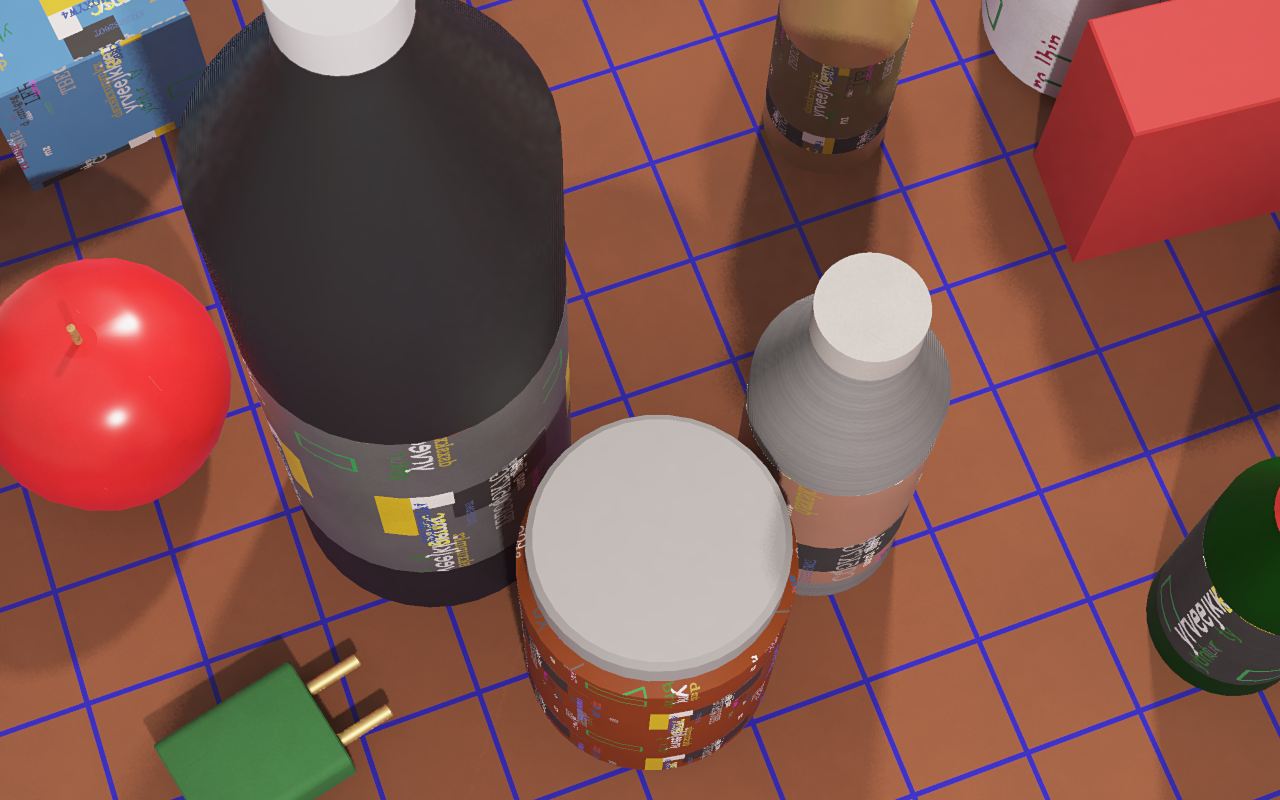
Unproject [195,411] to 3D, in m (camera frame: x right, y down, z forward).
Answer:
(-0.134, 0.003, 0.687)

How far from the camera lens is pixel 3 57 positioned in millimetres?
714

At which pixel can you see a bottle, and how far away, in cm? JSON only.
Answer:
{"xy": [848, 413], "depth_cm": 59.5}

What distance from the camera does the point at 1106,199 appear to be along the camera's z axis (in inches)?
28.36

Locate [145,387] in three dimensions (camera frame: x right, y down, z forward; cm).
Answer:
(-14.7, -0.4, 67.4)

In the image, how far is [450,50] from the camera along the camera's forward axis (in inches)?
18.86

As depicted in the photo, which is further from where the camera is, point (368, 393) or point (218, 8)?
point (218, 8)

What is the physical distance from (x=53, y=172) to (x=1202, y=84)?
375mm

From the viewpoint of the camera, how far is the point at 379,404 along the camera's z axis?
54.8 centimetres

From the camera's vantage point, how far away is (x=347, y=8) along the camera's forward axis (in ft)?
1.450

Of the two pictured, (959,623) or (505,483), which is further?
(959,623)

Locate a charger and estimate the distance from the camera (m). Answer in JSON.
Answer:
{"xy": [266, 742], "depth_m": 0.685}

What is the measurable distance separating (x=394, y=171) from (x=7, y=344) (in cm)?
24.5

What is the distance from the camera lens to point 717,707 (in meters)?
0.636

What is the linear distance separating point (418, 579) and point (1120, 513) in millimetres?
228

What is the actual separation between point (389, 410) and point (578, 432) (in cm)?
19.5

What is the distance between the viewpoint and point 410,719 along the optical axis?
0.708 metres

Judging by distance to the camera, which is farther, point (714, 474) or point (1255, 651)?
point (1255, 651)

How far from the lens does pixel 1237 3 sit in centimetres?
69.5
